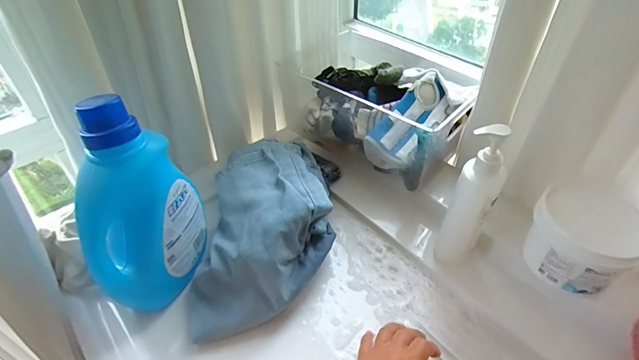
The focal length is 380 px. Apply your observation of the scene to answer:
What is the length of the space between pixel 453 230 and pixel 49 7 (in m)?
0.616

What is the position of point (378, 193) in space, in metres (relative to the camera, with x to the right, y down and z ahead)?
(0.117, 0.026, 0.746)

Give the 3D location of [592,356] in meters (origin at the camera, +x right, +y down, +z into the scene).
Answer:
(0.428, 0.277, 0.600)

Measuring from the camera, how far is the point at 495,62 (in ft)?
1.734

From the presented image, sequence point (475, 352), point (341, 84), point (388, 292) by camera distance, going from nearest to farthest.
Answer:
point (475, 352) < point (388, 292) < point (341, 84)

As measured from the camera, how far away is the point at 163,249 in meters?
0.507

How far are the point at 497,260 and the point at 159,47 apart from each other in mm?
630

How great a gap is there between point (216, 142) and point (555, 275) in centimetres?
63.2

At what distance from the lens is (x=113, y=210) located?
45.2 cm

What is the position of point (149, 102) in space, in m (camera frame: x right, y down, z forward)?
(-0.272, -0.124, 0.604)

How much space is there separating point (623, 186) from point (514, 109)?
0.173m

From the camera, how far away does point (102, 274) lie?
502mm

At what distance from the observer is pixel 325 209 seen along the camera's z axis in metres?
0.546

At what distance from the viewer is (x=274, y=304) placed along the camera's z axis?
1.673ft

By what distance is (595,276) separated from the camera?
47.7cm

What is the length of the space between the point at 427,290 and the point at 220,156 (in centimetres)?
49.7

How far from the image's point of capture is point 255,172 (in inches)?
25.74

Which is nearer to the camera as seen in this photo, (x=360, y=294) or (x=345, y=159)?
(x=360, y=294)

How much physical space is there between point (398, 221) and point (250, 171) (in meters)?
0.305

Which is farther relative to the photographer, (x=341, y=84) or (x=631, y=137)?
(x=341, y=84)

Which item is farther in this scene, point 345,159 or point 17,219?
point 345,159

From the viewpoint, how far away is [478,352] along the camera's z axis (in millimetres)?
513

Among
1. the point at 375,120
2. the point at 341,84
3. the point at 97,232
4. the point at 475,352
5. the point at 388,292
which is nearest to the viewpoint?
the point at 97,232
